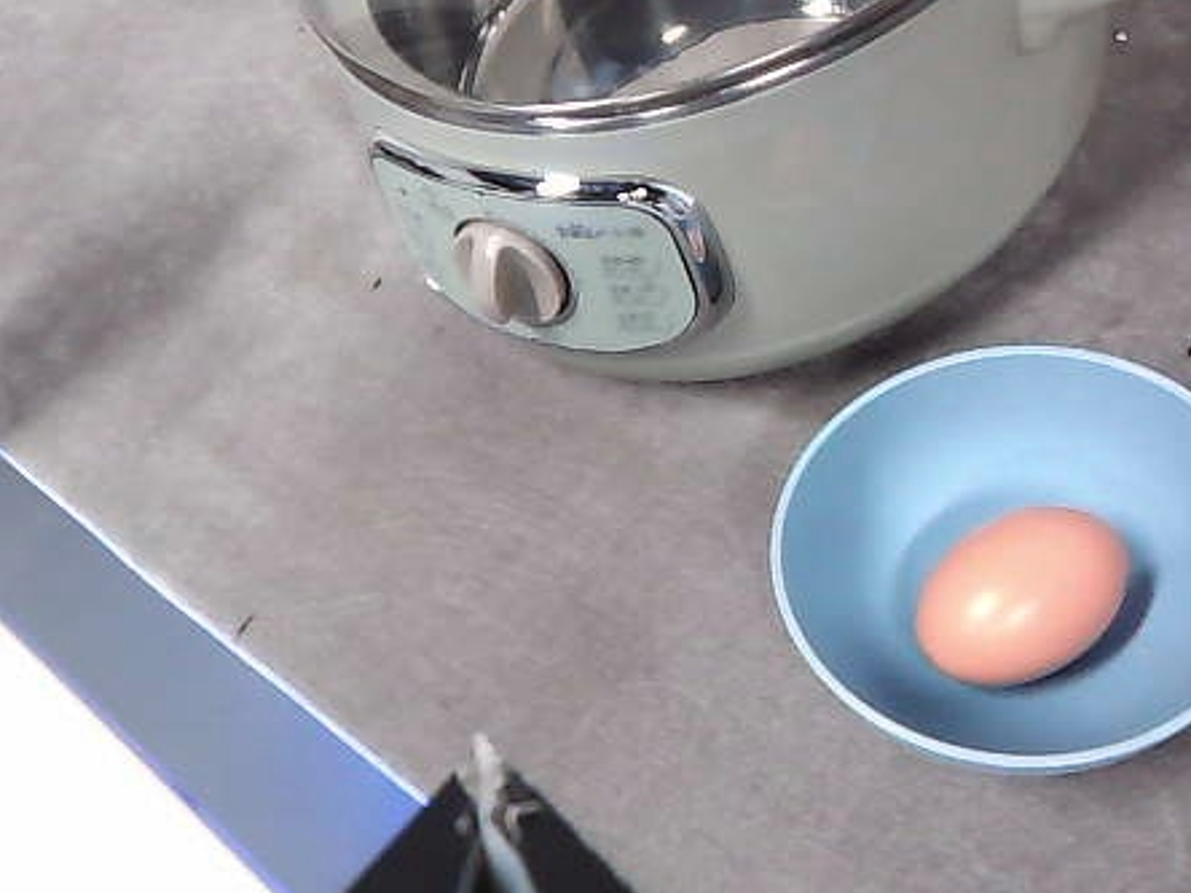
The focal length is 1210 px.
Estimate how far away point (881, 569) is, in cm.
36.1
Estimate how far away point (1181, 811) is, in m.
0.320
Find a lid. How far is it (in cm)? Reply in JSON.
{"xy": [500, 28], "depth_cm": 46.4}
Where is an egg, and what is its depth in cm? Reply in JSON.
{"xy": [1023, 591], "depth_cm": 32.2}
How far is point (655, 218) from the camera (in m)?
0.330
